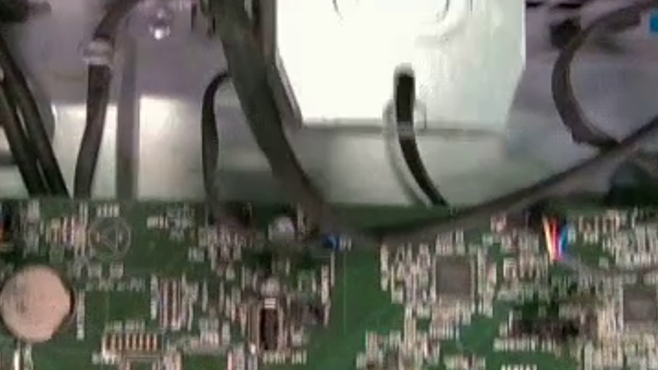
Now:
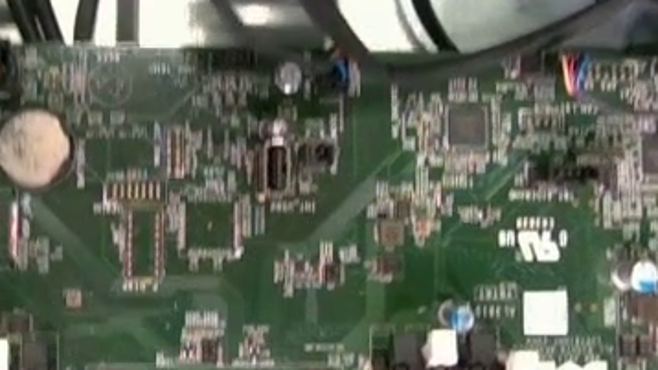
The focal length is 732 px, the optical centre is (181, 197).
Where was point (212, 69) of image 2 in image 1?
[208, 223]
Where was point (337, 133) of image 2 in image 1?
[328, 285]
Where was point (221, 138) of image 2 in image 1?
[216, 291]
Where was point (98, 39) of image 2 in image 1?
[98, 187]
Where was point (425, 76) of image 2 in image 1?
[413, 234]
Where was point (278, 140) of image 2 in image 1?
[270, 302]
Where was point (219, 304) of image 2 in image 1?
out of view
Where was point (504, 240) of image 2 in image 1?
out of view
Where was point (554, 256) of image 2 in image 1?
out of view
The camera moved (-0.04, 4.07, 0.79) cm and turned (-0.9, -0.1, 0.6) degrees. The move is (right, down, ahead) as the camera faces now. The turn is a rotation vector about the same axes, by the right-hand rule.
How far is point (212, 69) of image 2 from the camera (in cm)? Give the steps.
In image 1: (208, 223)
Lens distortion: small
Corrected for the turn = (208, 223) rotated by (0.9, 0.1, -0.6) degrees = (209, 211)
Parallax in y = 211 - 69 = 142 px
Pixels from centre = 211 - 197 = 14 px
Depth = (focal length · move down - pixels from centre · move ahead) / parallax = (732 · 4.07 - 14 · 0.79) / 142 = (2979.24 - 11.06) / 142 = 2968.18 / 142 = 20.9 cm
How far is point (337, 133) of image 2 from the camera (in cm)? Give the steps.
In image 1: (328, 285)
Lens distortion: small
Corrected for the turn = (328, 285) rotated by (0.9, 0.1, -0.6) degrees = (330, 272)
Parallax in y = 272 - 133 = 139 px
Pixels from centre = 272 - 197 = 75 px
Depth = (focal length · move down - pixels from centre · move ahead) / parallax = (732 · 4.07 - 75 · 0.79) / 139 = (2979.24 - 59.25) / 139 = 2919.99 / 139 = 21.0 cm
